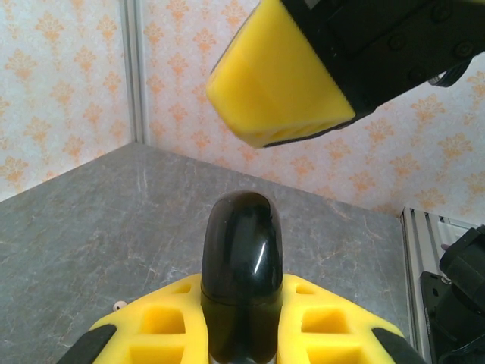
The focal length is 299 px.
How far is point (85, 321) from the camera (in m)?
0.360
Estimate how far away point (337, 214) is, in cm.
61.6
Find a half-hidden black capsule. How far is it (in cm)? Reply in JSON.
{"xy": [242, 251], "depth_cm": 6.9}
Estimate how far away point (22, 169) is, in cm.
59.7
